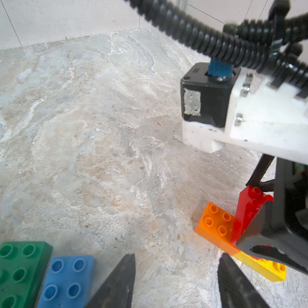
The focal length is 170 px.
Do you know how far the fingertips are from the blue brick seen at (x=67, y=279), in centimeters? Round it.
11

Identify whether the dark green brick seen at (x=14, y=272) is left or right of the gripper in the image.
left

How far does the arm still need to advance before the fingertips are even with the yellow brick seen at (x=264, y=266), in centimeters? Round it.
4

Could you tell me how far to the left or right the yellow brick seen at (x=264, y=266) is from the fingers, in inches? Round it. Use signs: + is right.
3

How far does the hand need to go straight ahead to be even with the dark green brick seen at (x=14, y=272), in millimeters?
20

